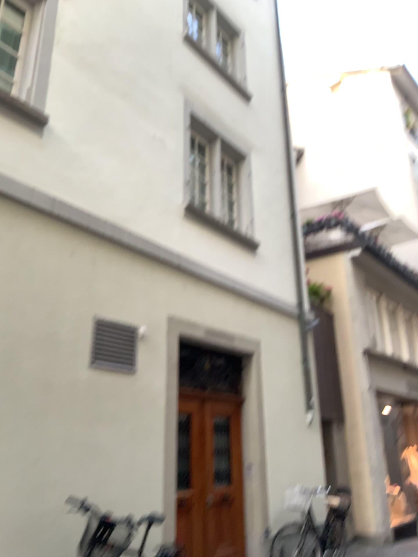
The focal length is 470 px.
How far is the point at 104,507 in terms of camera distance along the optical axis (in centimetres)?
421

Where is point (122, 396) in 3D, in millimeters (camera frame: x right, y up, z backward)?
(-872, -1181, -4664)

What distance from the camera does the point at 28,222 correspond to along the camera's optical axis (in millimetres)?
4270

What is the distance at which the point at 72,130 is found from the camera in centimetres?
496

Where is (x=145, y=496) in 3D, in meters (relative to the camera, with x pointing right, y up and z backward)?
(-0.63, -2.17, -4.66)

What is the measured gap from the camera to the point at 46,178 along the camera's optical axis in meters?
4.54

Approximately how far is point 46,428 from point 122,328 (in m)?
1.29

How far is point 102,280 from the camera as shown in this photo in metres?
4.82

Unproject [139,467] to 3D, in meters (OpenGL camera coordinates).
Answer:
(-0.70, -1.89, -4.66)

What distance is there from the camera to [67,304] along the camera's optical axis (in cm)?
442

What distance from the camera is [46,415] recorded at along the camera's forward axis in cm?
397

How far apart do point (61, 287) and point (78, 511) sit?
1.95m

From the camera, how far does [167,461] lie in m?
4.97

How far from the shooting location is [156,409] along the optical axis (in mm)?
4992
